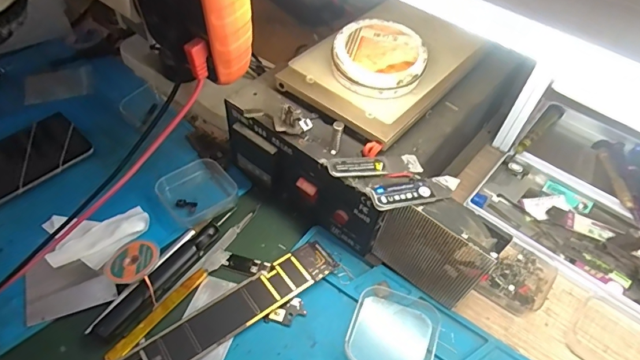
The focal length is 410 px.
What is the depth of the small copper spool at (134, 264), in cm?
34.2
